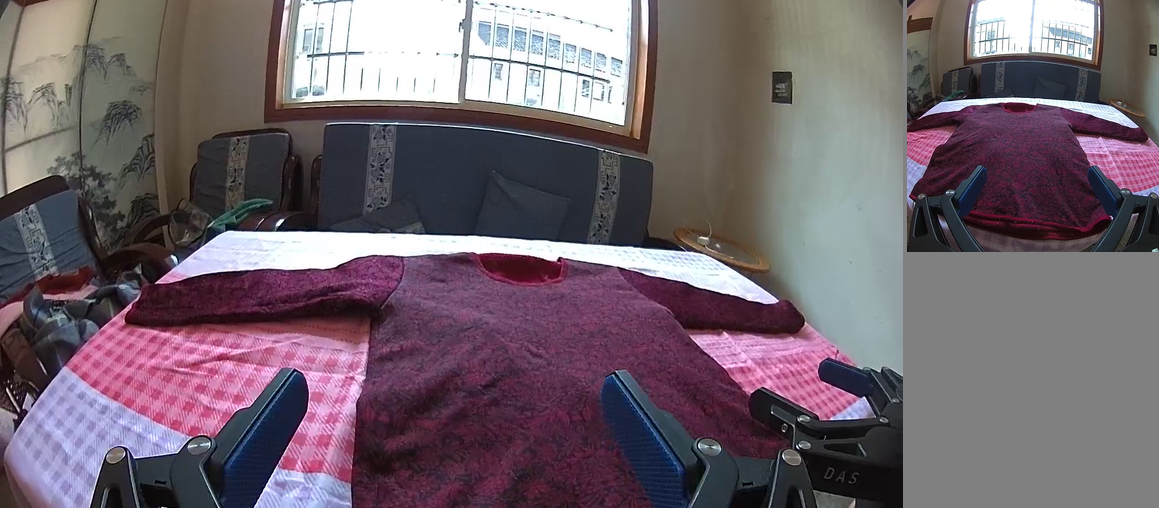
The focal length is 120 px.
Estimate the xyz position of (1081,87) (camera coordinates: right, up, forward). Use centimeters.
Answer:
(60.2, 48.7, 137.0)

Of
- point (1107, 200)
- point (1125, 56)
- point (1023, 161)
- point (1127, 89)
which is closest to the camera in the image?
point (1107, 200)

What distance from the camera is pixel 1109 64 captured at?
137.0 cm

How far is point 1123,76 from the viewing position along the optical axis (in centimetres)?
140.9

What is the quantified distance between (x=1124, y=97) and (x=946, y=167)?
2.290m

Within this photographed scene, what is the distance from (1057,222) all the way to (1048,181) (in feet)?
0.302

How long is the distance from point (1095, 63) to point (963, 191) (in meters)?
1.951

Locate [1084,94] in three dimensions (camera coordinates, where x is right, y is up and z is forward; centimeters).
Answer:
(66.5, 41.4, 140.1)

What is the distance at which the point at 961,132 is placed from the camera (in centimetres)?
36.8

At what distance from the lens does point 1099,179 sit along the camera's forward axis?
7.9cm

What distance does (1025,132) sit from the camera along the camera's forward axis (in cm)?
38.0

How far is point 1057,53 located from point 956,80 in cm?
156.0

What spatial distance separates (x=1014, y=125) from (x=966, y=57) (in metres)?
1.727

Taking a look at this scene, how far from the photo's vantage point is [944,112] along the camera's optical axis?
55.4cm

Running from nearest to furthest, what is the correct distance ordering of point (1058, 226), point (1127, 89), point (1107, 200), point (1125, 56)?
point (1107, 200) < point (1058, 226) < point (1125, 56) < point (1127, 89)

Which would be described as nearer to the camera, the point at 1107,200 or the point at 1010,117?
the point at 1107,200

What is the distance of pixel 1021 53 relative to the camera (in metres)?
1.476

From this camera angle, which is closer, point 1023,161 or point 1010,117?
point 1023,161

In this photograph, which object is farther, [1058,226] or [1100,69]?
[1100,69]

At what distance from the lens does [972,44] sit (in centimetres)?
142.0

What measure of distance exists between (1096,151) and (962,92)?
1.453 m

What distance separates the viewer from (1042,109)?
1.782ft

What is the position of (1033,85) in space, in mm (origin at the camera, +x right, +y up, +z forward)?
(9, 496, 1385)
